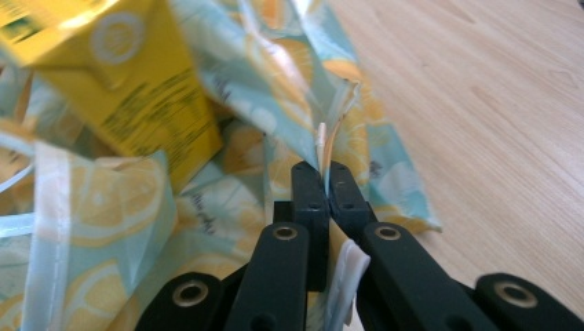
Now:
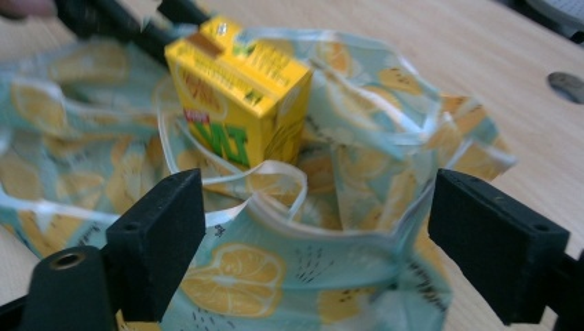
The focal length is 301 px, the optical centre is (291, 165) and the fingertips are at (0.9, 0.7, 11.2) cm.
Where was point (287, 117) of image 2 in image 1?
[138, 67]
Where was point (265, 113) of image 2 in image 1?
[42, 57]
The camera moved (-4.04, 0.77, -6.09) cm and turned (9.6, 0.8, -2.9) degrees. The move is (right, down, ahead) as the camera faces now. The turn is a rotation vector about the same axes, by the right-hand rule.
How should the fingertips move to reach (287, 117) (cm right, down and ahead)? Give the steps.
In image 1: (138, 67)
Lens distortion: small
Without the rotation = (138, 67) rotated by (-9.6, -0.8, 2.9) degrees = (143, 113)
Shift in x = 143 - 287 = -144 px
Pixels from centre = 143 - 291 = -148 px
Depth = (focal length × move right - pixels from centre × move ahead) / shift = (301 × (-4.04) - (-148) × (-6.09)) / (-144) = (-1216.04 - 901.32) / (-144) = -2117.36 / (-144) = 14.7 cm
Right of the camera = (x - centre x) × depth / focal length = (287 - 291) × 14.7 / 301 = -0.2 cm
Down from the camera = (y - centre y) × depth / focal length = (117 - 165) × 14.7 / 301 = -2.3 cm
Offset = (right, down, depth) - fingertips = (-0.2, -2.3, 14.7) - (0.9, 0.7, 11.2) = (-1.1, -3.0, 3.5) cm
Between the fingers? no
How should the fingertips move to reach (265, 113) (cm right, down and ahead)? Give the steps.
In image 1: (42, 57)
Lens distortion: small
Without the rotation = (42, 57) rotated by (-9.6, -0.8, 2.9) degrees = (51, 98)
Shift in x = 51 - 265 = -214 px
Pixels from centre = 51 - 291 = -240 px
Depth = (focal length × move right - pixels from centre × move ahead) / shift = (301 × (-4.04) - (-240) × (-6.09)) / (-214) = (-1216.04 - 1461.6) / (-214) = -2677.64 / (-214) = 12.5 cm
Right of the camera = (x - centre x) × depth / focal length = (265 - 291) × 12.5 / 301 = -1.1 cm
Down from the camera = (y - centre y) × depth / focal length = (113 - 165) × 12.5 / 301 = -2.2 cm
Offset = (right, down, depth) - fingertips = (-1.1, -2.2, 12.5) - (0.9, 0.7, 11.2) = (-2.0, -2.9, 1.3) cm
Between the fingers? no
